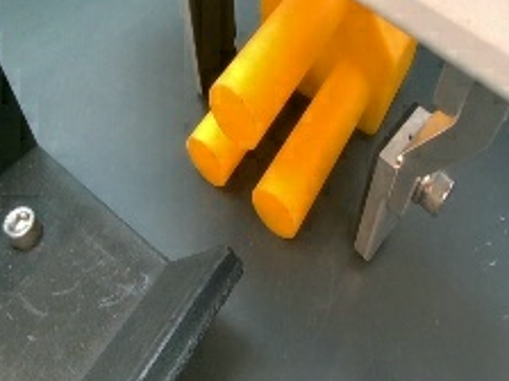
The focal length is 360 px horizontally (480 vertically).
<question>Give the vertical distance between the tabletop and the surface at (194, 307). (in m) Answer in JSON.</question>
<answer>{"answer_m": 0.037}</answer>
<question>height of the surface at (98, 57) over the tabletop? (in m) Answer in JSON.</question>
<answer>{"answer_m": 0.000}</answer>
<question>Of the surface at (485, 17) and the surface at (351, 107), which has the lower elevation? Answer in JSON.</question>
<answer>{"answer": "surface at (351, 107)"}</answer>
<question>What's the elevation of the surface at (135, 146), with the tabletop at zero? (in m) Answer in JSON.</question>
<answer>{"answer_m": 0.000}</answer>
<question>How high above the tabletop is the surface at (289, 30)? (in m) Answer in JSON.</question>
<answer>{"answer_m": 0.048}</answer>
